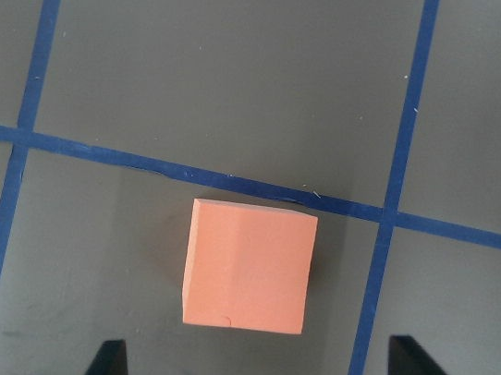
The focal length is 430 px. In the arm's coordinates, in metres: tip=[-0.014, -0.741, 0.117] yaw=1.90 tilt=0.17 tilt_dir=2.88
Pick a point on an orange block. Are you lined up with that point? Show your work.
Orange block: at (249, 266)
Where the gripper would land: (238, 314)
Gap right in the picture ≈ 0.005 m
Gap up in the picture ≈ 0.024 m
Picture right, in the arm's axes = (cos(yaw), sin(yaw)) = (cos(1.90), sin(1.90)) = (-0.323, 0.946)
Picture up, in the arm's axes = (-sin(yaw), cos(yaw)) = (-0.946, -0.323)
Move = gap right × picture right + gap up × picture up = 0.005 × (-0.323, 0.946) + 0.024 × (-0.946, -0.323) = (-0.024, -0.003) m
New position = tip + move = (-0.014, -0.741) + (-0.024, -0.003) = (-0.038, -0.744) m
Length of the move = √((-0.024)² + (-0.003)²) = 0.024 m
Lined up (within 0.02 m)? 0.024 ≥ 0.02, so no
